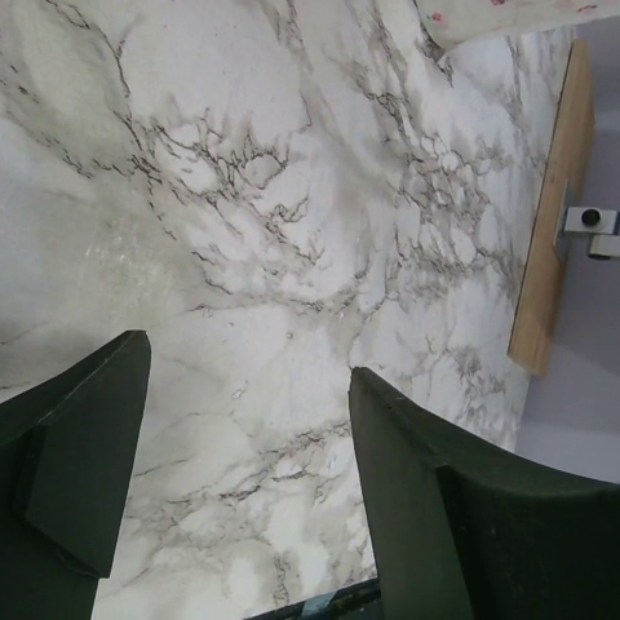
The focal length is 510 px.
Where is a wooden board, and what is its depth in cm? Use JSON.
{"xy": [531, 336], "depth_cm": 71.7}
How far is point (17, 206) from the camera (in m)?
0.145
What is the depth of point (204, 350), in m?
0.214
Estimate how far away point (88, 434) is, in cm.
10.2
